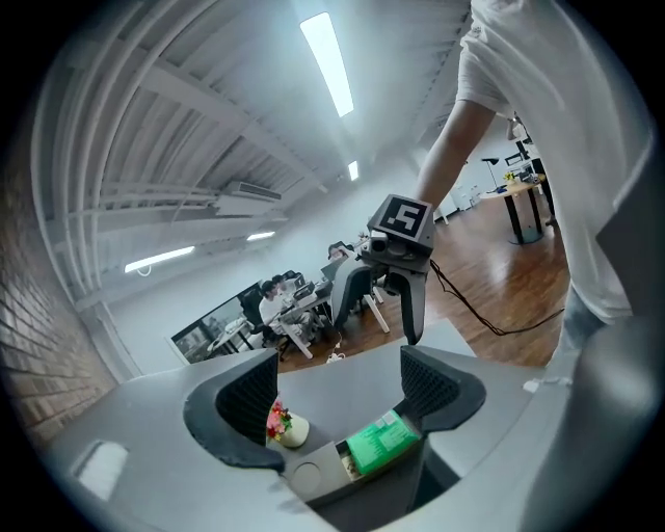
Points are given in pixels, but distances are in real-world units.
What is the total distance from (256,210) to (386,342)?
336.7 cm

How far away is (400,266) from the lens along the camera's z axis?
20.2cm

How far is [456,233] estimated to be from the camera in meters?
3.084

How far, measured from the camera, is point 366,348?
5.444ft

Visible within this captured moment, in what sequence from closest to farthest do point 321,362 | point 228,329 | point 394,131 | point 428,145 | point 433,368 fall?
point 433,368
point 321,362
point 228,329
point 394,131
point 428,145

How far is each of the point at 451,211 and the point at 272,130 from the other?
5.350 meters

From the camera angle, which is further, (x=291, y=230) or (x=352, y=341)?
(x=291, y=230)

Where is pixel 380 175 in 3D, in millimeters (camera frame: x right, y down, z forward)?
(1330, -2787, 4244)

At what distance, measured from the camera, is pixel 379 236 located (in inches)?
7.79

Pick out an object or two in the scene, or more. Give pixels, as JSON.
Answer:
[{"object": "green pack", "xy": [382, 441]}]

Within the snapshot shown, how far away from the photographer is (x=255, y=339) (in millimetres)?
3632

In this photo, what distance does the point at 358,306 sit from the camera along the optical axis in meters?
2.669

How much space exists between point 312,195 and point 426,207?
4994 mm

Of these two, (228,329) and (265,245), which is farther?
(265,245)

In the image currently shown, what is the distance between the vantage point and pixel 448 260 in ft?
7.591

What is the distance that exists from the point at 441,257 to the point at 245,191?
3541 mm

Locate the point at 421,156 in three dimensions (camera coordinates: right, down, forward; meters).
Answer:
(2.630, -3.457, 3.930)

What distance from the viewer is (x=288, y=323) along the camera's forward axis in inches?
85.62
